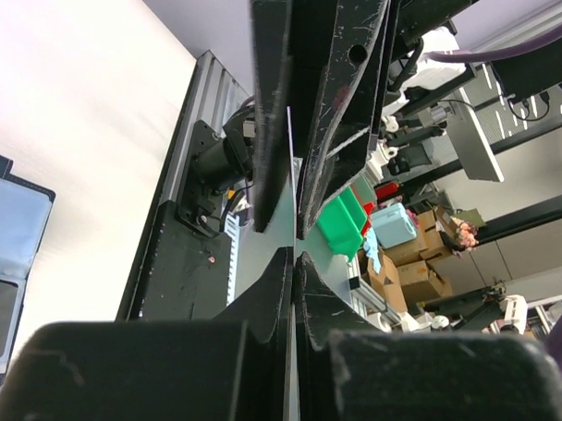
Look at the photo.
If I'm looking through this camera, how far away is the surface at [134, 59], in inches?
around 19.8 inches
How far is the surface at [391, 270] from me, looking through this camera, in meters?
around 3.476 meters
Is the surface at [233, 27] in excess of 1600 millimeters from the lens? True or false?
false
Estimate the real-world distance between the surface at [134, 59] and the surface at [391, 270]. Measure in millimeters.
around 3332 millimeters
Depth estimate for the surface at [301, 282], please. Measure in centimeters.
around 10.4 centimeters
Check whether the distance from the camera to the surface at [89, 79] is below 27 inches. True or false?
true
